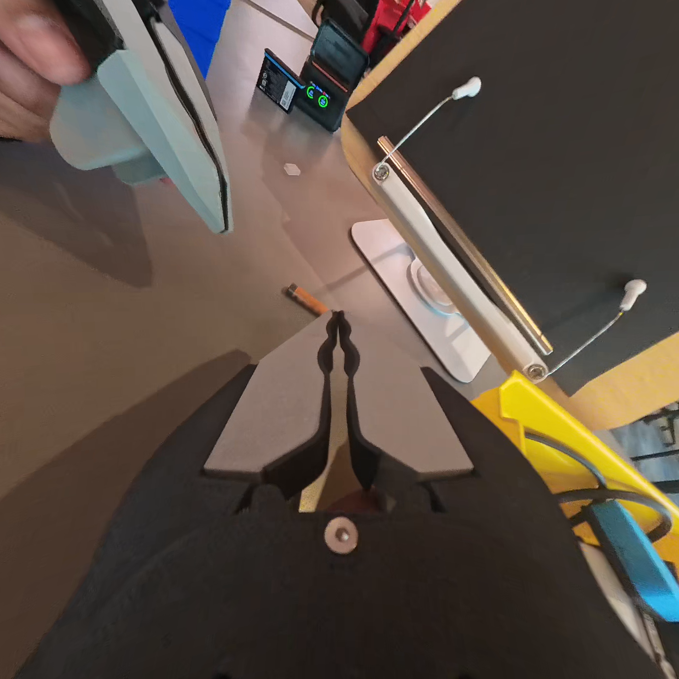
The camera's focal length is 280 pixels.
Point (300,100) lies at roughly 39.8 cm from the camera.
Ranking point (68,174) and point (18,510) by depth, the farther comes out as point (68,174).
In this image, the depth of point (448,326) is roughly 34.7 cm.
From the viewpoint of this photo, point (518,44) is 20.4 cm away.
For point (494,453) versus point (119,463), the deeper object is point (119,463).
